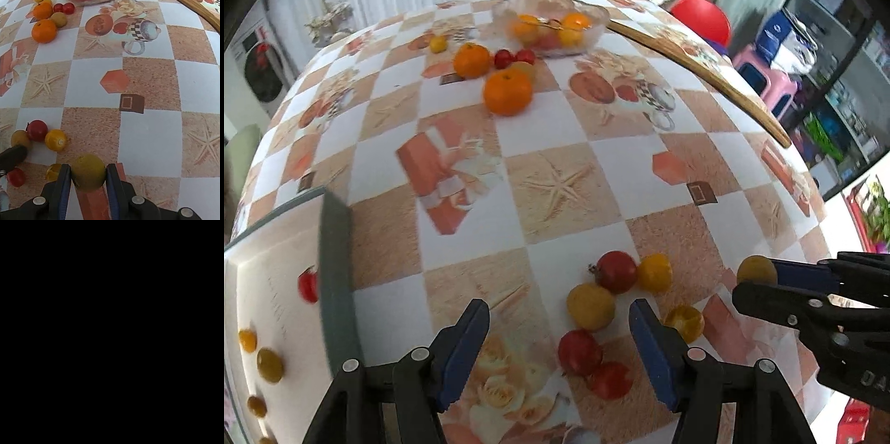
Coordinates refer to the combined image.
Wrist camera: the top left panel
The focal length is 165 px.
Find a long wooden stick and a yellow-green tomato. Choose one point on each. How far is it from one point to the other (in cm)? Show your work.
Long wooden stick: pixel (207, 16), depth ~ 15.6 cm
Yellow-green tomato: pixel (89, 172), depth ~ 10.4 cm
Offset across the image ~ 26.8 cm
Depth offset = 15.6 - 10.4 = 5.2 cm
Total distance = sqrt(offset across the image**2 + depth offset**2) = sqrt(26.8**2 + 5.2**2) = 27.3 cm
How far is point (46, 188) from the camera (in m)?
0.088
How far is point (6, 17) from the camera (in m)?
0.296
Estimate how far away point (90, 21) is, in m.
0.215
